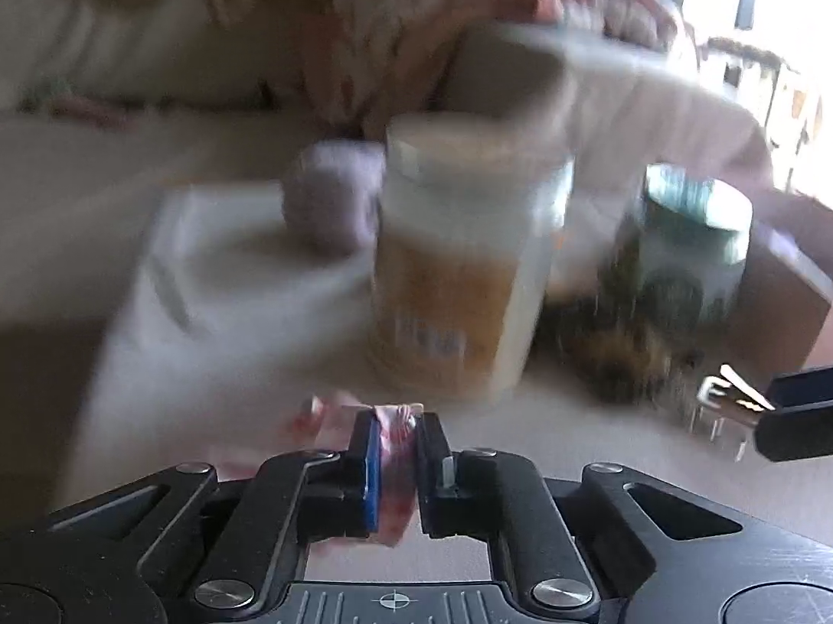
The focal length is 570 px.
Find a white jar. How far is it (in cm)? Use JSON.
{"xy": [473, 199], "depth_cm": 20.7}
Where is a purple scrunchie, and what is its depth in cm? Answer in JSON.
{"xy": [333, 186], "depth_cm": 33.1}
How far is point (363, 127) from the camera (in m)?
0.76
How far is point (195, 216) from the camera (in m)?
0.35
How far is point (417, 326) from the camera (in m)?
0.24
